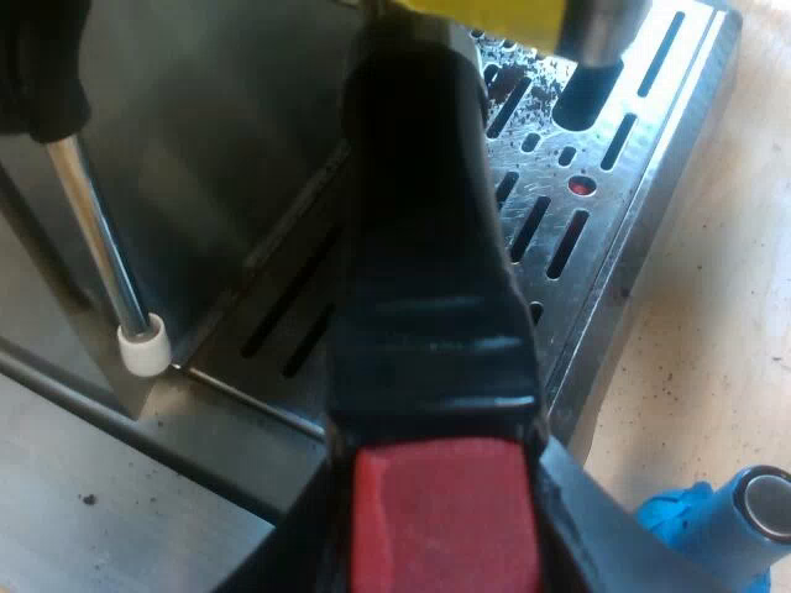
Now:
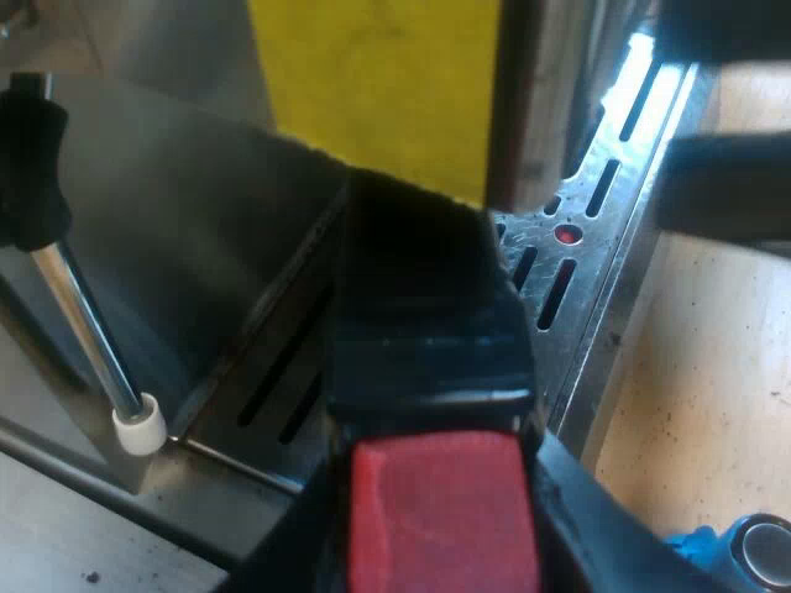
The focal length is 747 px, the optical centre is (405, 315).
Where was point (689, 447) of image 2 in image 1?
[688, 407]
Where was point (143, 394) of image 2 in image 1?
[150, 314]
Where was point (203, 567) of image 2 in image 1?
[201, 493]
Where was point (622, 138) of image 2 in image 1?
[640, 94]
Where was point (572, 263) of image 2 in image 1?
[585, 215]
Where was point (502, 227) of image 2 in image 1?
[515, 176]
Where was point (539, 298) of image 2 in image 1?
[550, 247]
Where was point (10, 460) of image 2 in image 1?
[8, 380]
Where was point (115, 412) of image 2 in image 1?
[121, 329]
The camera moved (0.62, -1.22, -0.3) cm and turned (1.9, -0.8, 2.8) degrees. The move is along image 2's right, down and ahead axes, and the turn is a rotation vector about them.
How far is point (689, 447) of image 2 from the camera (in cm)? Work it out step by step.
Same point in image 1: (688, 407)
Lens distortion: small
Without the rotation = (688, 407) rotated by (-1.9, 0.8, -2.8) degrees = (706, 418)
Shift in y = 418 − 447 = -29 px
Pixels from centre = 418 − 315 = 103 px
Depth = (focal length × move down − pixels from centre × move ahead) ÷ shift = (747 × (-1.22) − 103 × (-0.3)) ÷ (-29) = (-911.34 − (-30.9)) ÷ (-29) = -880.44 ÷ (-29) = 30.4 cm
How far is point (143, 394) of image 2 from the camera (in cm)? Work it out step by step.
Same point in image 1: (150, 314)
Lens distortion: small
Without the rotation = (150, 314) rotated by (-1.9, 0.8, -2.8) degrees = (162, 351)
Shift in y = 351 − 394 = -43 px
Pixels from centre = 351 − 315 = 36 px
Depth = (focal length × move down − pixels from centre × move ahead) ÷ shift = (747 × (-1.22) − 36 × (-0.3)) ÷ (-43) = (-911.34 − (-10.8)) ÷ (-43) = -900.54 ÷ (-43) = 20.9 cm
